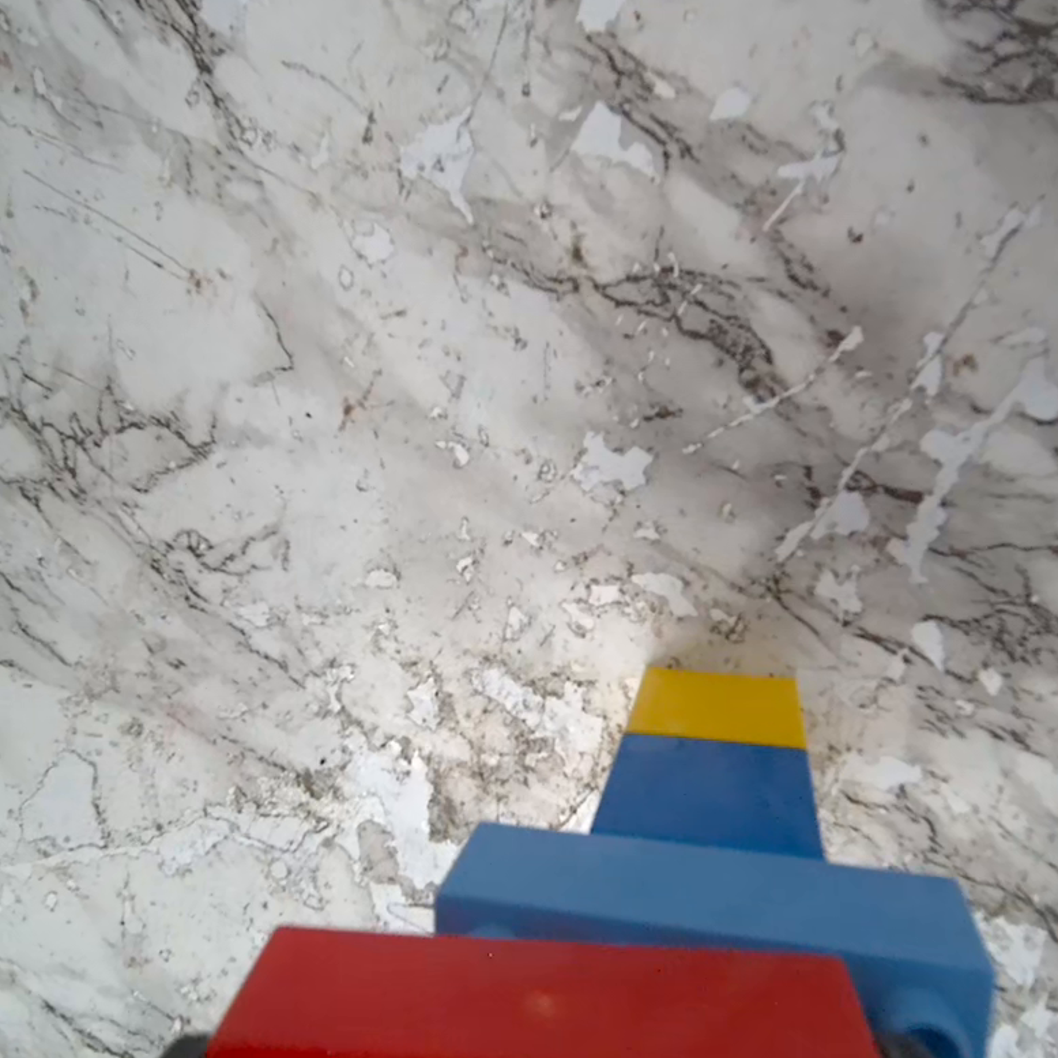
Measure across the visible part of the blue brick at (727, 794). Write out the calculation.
Actual size ≈ 3.4 cm
Edge pixels: (606, 780), (814, 805)
Size in the image = sqrt((814 - 606)^2 + (805 - 780)^2) = 209 px
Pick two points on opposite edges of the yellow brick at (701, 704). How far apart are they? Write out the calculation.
Actual size ≈ 3.1 cm
Edge pixels: (636, 698), (800, 714)
Size in the image = sqrt((800 - 636)^2 + (714 - 698)^2) = 165 px
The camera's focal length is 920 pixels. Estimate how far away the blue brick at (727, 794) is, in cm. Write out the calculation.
Depth = focal length * actual size / size in the image = 920 * 3.4 / 209 = 15.0 cm
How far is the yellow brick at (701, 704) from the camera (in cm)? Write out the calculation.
Depth = focal length * actual size / size in the image = 920 * 3.1 / 165 = 17.3 cm
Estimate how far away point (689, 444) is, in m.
0.188
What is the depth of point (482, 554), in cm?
20.3
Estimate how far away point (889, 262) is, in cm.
17.4
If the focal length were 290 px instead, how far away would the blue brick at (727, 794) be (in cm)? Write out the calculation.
Depth = focal length * actual size / size in the image = 290 * 3.4 / 209 = 4.7 cm
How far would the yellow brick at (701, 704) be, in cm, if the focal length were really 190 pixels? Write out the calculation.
Depth = focal length * actual size / size in the image = 190 * 3.1 / 165 = 3.6 cm
